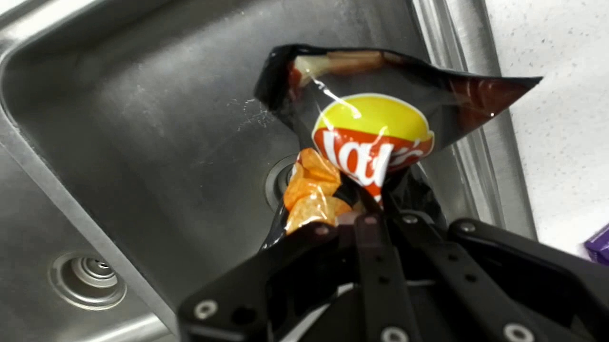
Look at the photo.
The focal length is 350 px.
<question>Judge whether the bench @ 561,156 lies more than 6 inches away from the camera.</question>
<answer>Yes.</answer>
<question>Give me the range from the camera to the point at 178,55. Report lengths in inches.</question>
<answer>16.2 inches.</answer>
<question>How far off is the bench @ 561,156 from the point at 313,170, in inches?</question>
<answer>11.6 inches.</answer>
